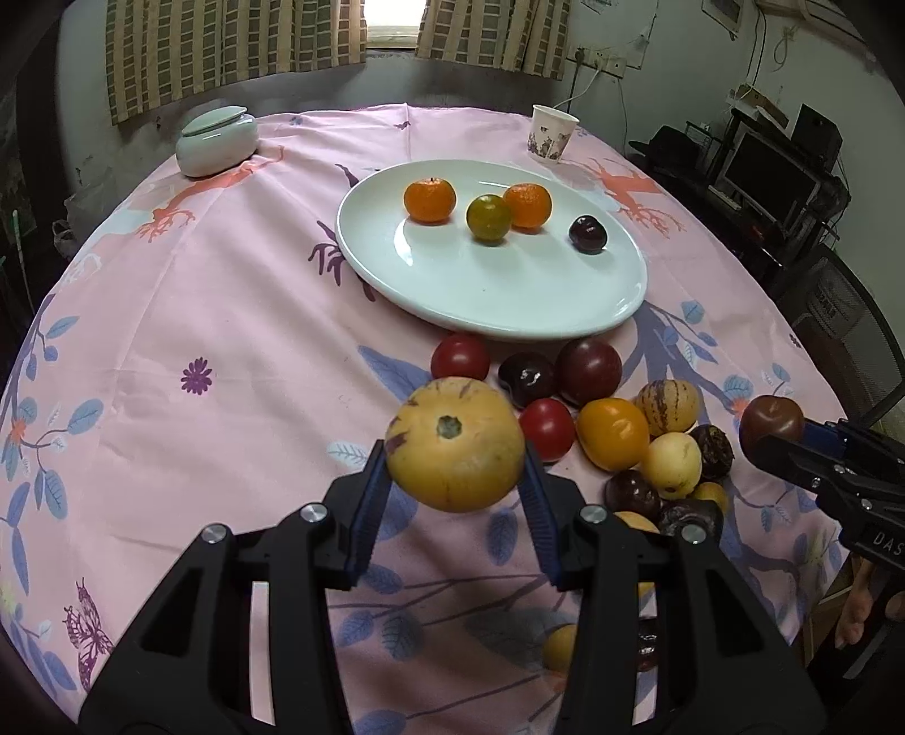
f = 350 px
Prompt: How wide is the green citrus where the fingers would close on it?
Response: 3.7 centimeters.

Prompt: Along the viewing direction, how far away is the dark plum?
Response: 28.0 centimeters.

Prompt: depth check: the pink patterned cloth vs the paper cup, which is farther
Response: The paper cup.

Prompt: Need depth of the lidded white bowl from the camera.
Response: 32.9 centimeters.

